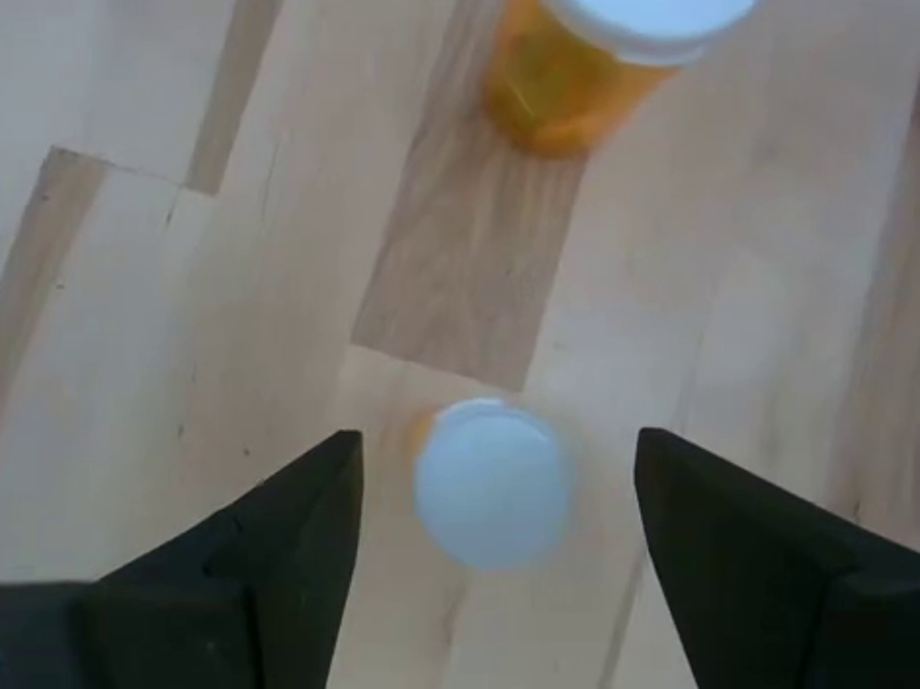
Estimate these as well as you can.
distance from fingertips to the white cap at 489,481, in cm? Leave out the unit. 1.6
